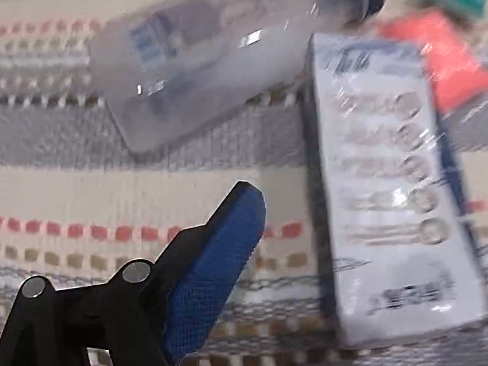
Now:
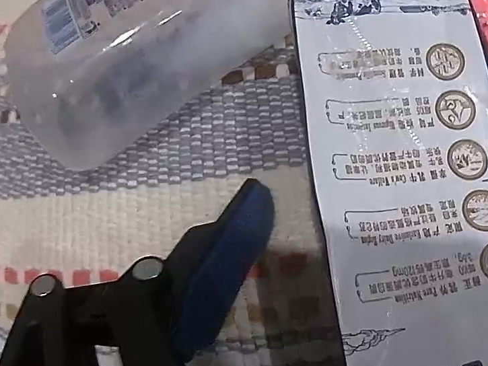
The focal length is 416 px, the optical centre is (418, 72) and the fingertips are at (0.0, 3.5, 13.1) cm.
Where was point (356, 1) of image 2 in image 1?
[354, 60]
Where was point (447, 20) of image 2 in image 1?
[411, 79]
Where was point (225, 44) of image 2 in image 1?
[256, 76]
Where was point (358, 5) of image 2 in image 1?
[355, 63]
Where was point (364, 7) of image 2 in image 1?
[359, 64]
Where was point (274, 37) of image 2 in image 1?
[289, 75]
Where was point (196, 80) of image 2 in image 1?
[227, 98]
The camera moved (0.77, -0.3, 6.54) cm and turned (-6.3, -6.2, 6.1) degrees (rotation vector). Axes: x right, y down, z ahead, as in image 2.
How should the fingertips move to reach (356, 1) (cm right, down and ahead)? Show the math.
In image 1: (354, 60)
Lens distortion: small
With the camera's turn undone = (354, 60) rotated by (6.3, 6.2, -6.1) degrees = (396, 19)
Parallax in x = 396 - 356 = 40 px
Pixels from centre = 396 - 418 = -22 px
Depth = (focal length × move right - pixels from centre × move ahead) / parallax = (416 × 0.77 - (-22) × 6.54) / 40 = (320.32 - (-143.88)) / 40 = 464.2 / 40 = 11.6 cm
Right of the camera = (x - centre x) × depth / focal length = (356 - 418) × 11.6 / 416 = -1.7 cm
Down from the camera = (y - centre y) × depth / focal length = (1 - 72) × 11.6 / 416 = -2.0 cm
From the fingertips = (right, down, depth) - fingertips = (-1.7, -2.0, 11.6) - (0.0, 3.5, 13.1) = (-1.7, -5.5, -1.5) cm
Between the fingers? no
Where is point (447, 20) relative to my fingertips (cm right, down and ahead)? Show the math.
In image 1: (411, 79)
Lens distortion: small
With the camera's turn undone = (411, 79) rotated by (6.3, 6.2, -6.1) degrees = (454, 31)
Parallax in y = 31 - 20 = 11 px
Pixels from centre = 31 - 72 = -41 px
Depth = (focal length × move down - pixels from centre × move ahead) / parallax = (416 × (-0.3) - (-41) × 6.54) / 11 = (-124.8 - (-268.14)) / 11 = 143.34 / 11 = 13.0 cm
Right of the camera = (x - centre x) × depth / focal length = (447 - 418) × 13.0 / 416 = 0.9 cm
Down from the camera = (y - centre y) × depth / focal length = (20 - 72) × 13.0 / 416 = -1.6 cm
From the fingertips = (right, down, depth) - fingertips = (0.9, -1.6, 13.0) - (0.0, 3.5, 13.1) = (0.9, -5.1, -0.1) cm
Between the fingers? no
